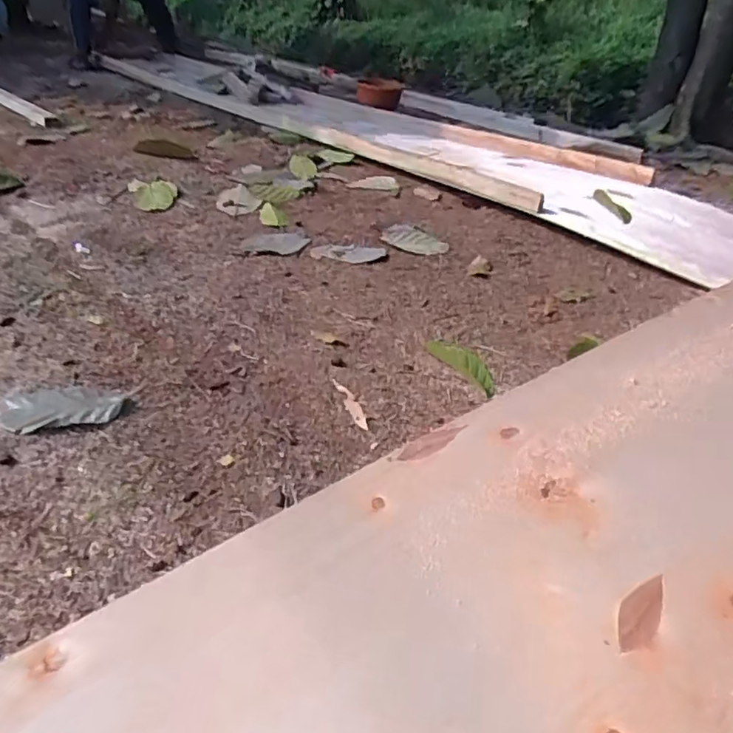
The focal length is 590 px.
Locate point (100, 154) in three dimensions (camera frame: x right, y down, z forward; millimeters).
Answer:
(-807, -641, 1796)

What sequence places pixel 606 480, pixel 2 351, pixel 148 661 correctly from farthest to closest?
pixel 2 351 → pixel 606 480 → pixel 148 661

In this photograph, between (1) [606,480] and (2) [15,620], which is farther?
(1) [606,480]

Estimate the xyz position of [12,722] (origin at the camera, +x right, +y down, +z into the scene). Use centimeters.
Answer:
(-29.1, 29.3, 48.8)

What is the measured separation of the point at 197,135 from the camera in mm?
2035

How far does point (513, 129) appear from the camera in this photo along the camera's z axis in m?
2.47

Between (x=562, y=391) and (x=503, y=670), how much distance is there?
0.47 m

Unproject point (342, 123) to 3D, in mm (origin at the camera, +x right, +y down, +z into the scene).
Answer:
(-92, -927, 2264)

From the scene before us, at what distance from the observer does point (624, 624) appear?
0.62m

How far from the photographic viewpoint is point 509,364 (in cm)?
110.0

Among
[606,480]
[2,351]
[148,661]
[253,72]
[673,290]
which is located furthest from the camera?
[253,72]

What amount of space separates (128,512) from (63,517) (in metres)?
0.08

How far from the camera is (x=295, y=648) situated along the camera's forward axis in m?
0.58

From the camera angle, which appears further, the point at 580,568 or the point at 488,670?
the point at 580,568

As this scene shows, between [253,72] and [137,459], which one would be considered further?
[253,72]

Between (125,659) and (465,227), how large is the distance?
1363mm

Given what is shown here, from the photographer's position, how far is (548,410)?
89.2 cm

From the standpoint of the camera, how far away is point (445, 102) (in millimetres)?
2670

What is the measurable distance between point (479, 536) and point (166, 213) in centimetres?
121.2

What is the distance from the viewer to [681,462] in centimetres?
82.4

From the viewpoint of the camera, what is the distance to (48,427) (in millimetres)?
858

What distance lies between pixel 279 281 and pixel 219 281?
128 millimetres

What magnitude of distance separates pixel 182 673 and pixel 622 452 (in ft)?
2.05
